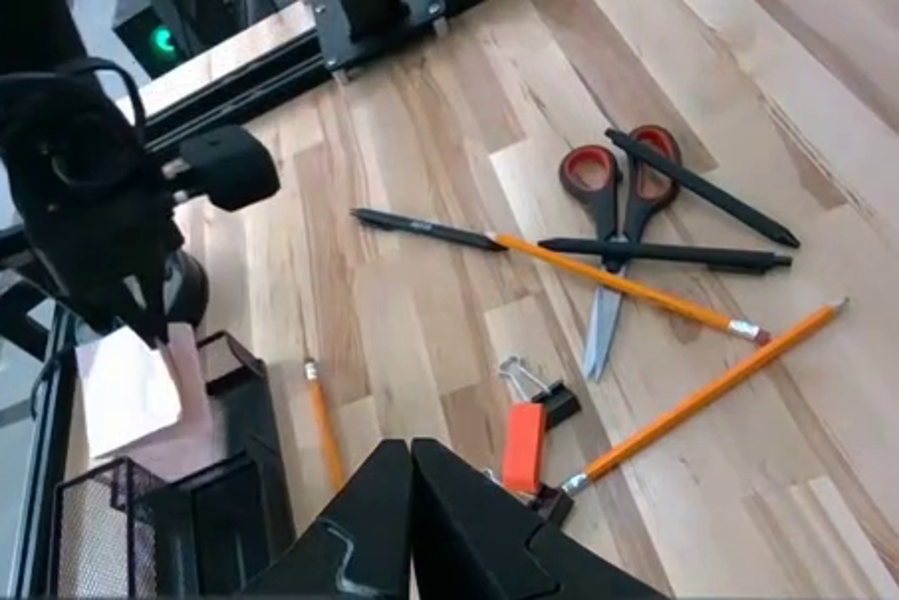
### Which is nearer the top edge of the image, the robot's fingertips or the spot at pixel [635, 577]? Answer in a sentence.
The robot's fingertips are closer to the top edge than the spot at pixel [635, 577].

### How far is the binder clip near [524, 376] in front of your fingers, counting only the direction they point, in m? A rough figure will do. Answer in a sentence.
That'd be 0.28m.

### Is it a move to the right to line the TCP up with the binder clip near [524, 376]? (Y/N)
Y

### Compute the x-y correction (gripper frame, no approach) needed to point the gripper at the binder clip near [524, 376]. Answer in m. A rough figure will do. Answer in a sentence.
Move 0.09m right and 0.09m down.

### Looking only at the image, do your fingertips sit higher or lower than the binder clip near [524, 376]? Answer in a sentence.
The fingertips are lower in the image.

